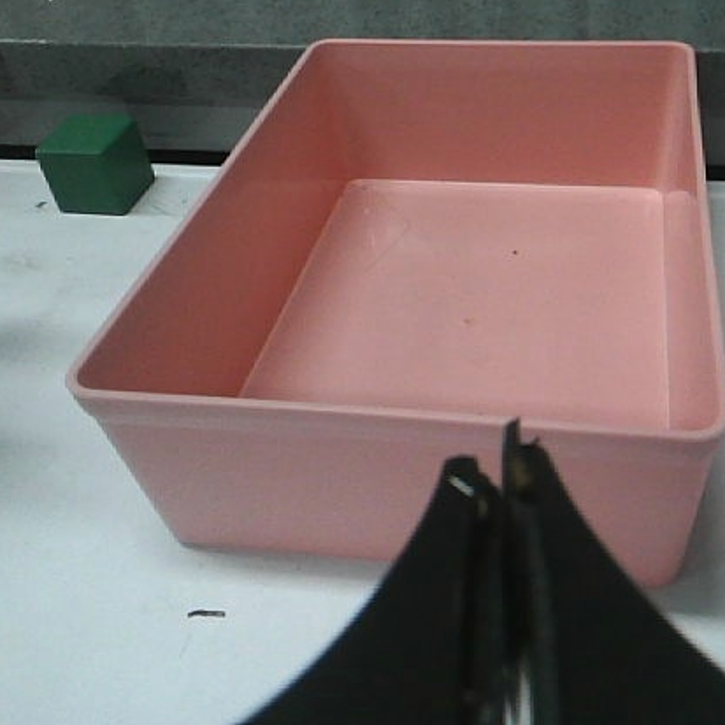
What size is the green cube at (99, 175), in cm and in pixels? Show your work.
Actual span ~ 7.4 cm
Opposite edges: (77, 114), (113, 213)
Span in the image = sqrt((113 - 77)**2 + (213 - 114)**2) = 105 px
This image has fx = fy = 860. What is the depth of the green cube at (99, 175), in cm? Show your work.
Depth = focal length * actual span / span in the image = 860 * 7.4 / 105 = 60.6 cm
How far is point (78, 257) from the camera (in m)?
0.56
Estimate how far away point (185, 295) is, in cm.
39.3
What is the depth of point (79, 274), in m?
0.54
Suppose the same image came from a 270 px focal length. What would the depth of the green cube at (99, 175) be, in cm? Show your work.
Depth = focal length * actual span / span in the image = 270 * 7.4 / 105 = 19.0 cm
